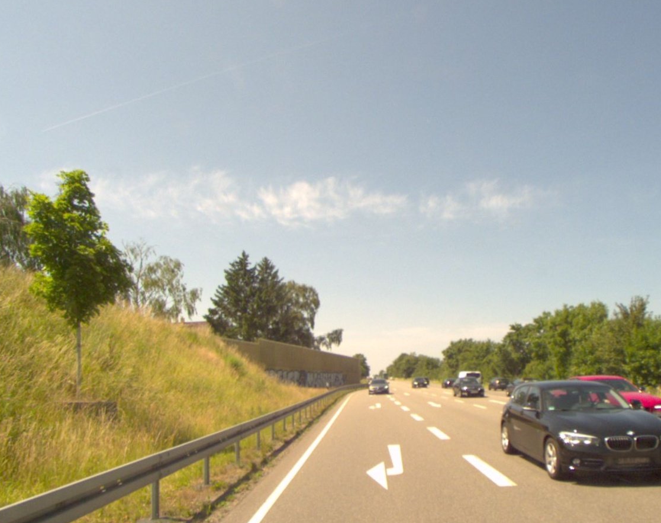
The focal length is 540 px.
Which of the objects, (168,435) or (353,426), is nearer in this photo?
(168,435)

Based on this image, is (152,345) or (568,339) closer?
(152,345)

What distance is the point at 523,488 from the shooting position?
7220mm

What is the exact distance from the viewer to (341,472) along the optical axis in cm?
910

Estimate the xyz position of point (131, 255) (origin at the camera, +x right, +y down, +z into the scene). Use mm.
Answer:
(-20442, -140, 59175)

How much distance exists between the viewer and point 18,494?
6378 mm

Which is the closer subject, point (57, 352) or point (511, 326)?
point (57, 352)

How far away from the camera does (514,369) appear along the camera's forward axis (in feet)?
250

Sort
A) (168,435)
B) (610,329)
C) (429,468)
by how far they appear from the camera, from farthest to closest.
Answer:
(610,329) → (168,435) → (429,468)

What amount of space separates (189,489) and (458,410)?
17.9 meters

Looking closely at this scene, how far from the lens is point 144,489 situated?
550 centimetres

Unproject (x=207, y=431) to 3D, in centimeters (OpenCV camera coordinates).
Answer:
(-313, 433, 1340)

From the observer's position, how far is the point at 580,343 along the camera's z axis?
48202mm

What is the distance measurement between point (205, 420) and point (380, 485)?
8.95 metres

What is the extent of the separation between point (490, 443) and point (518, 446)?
3554mm

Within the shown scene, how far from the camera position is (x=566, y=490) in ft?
22.9

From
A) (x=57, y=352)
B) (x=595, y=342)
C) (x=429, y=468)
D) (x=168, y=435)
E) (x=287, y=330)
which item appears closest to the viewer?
(x=429, y=468)

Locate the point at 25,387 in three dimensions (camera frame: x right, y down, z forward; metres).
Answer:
(-6.09, 2.56, 11.04)

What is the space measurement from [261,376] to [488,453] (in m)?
24.6

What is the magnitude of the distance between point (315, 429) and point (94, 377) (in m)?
7.05

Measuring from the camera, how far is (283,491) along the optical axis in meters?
7.72

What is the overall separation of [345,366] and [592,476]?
7069 centimetres

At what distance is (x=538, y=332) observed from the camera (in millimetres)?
64029
